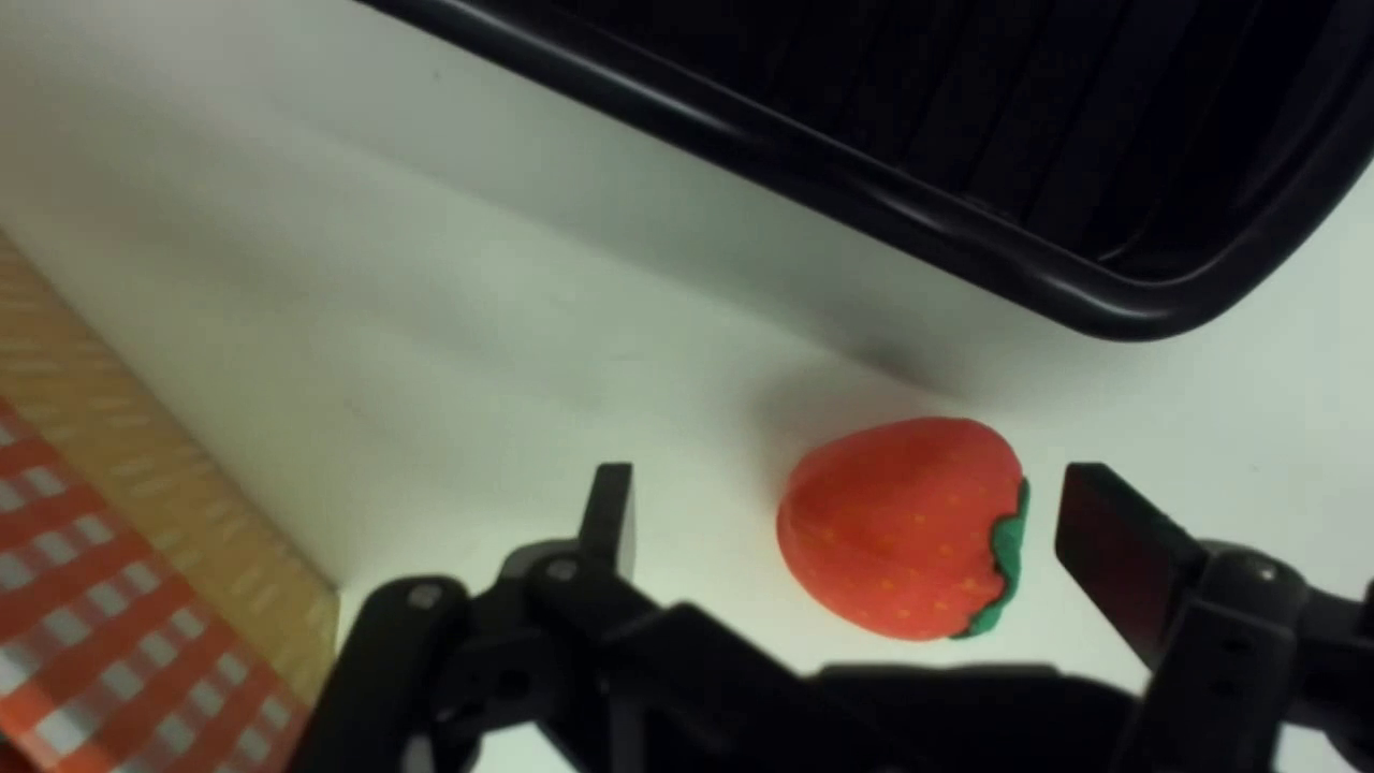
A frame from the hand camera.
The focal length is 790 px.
The orange plushie near column 895, row 530 has a depth from the camera of 16.2 cm.
The breadth of the orange plushie near column 895, row 530 is about 5.1 cm.
